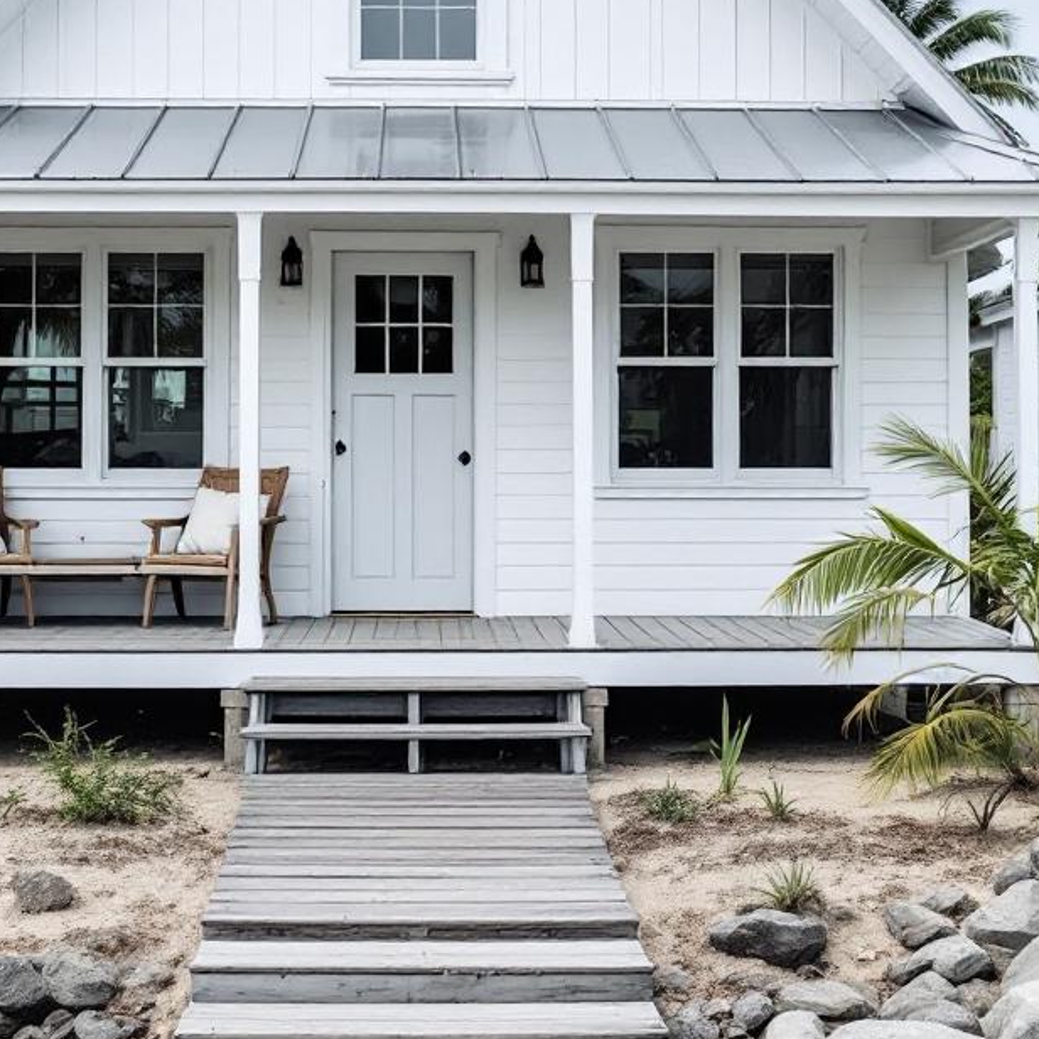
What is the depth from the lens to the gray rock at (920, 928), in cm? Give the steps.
Edge pixels: (886, 925), (955, 925)
Real size across the view ≈ 26.3 cm
Apparent size = 955 - 886 = 69 px
Focal length ≈ 1750 px
Depth = focal length * real size / apparent size = 1750 * 26.3 / 69 = 667.0 cm
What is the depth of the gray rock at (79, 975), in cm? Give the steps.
Edge pixels: (42, 979), (118, 979)
Real size across the view ≈ 27.3 cm
Apparent size = 118 - 42 = 76 px
Depth = focal length * real size / apparent size = 1750 * 27.3 / 76 = 628.6 cm
